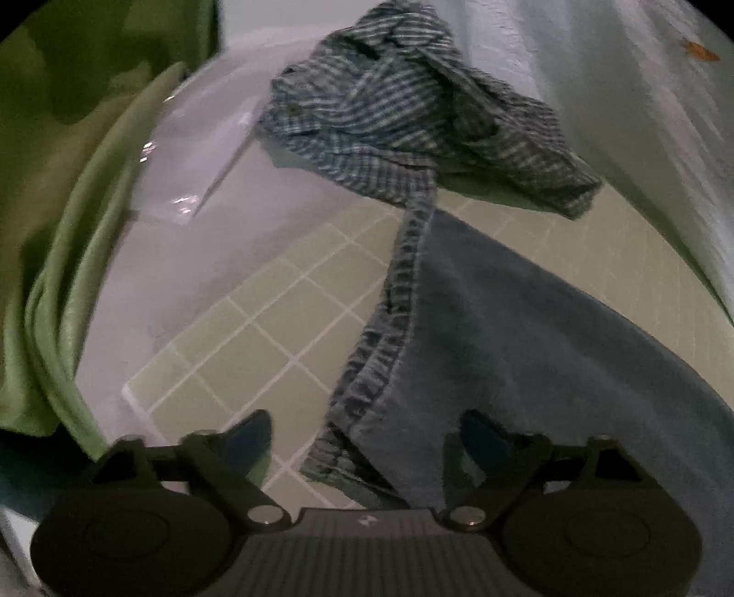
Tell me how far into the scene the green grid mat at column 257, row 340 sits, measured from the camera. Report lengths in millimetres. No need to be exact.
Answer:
195 mm
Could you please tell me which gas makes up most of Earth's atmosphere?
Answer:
Nitrogen.
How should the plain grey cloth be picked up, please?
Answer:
Pinch an edge and lift gently.
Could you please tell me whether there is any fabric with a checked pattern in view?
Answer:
Yes, there is a crumpled piece of checked fabric.
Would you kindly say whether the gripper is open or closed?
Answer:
It is open.
